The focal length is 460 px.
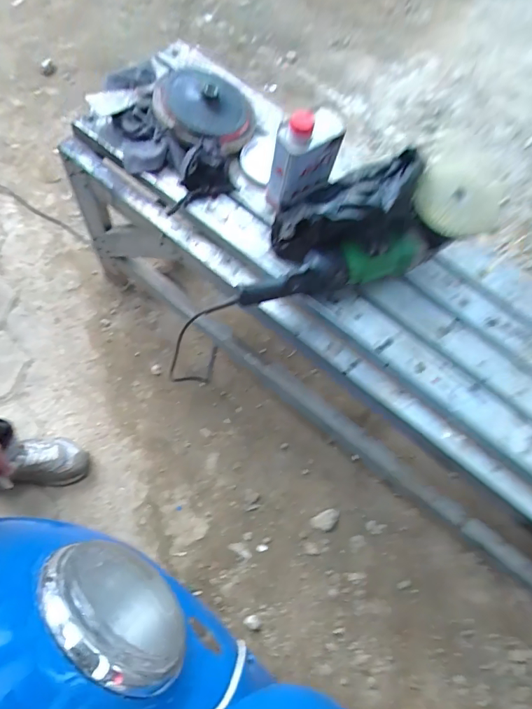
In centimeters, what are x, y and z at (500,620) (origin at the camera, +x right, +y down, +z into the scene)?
(58.2, 66.1, 115.0)

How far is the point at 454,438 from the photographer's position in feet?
2.664

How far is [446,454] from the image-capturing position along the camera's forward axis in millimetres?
815

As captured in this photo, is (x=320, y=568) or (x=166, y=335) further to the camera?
(x=166, y=335)

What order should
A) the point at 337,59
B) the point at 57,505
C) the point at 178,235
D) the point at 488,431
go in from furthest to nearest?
the point at 337,59 > the point at 57,505 > the point at 178,235 > the point at 488,431

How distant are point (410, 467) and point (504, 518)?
0.253 metres

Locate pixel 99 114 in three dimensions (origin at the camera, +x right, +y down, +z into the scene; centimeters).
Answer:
(-32.6, -46.8, 90.5)

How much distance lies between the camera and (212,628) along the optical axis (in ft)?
2.645

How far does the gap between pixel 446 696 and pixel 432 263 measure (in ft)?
3.310

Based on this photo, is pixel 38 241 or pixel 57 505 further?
pixel 38 241

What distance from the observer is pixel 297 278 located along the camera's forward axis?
773 mm

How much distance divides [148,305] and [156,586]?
2.800ft

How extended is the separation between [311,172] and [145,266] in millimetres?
589

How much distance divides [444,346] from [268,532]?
0.666 meters

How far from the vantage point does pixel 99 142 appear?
898mm

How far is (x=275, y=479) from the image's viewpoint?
48.21 inches

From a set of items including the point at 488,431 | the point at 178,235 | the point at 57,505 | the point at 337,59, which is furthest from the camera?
the point at 337,59

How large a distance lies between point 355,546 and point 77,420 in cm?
79.6

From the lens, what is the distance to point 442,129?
63.53 inches

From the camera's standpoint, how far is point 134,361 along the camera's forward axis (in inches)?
51.19

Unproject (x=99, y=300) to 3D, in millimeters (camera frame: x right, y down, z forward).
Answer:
(-488, -157, 1347)

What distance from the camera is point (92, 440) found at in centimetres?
117.1

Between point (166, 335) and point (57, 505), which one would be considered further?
point (166, 335)
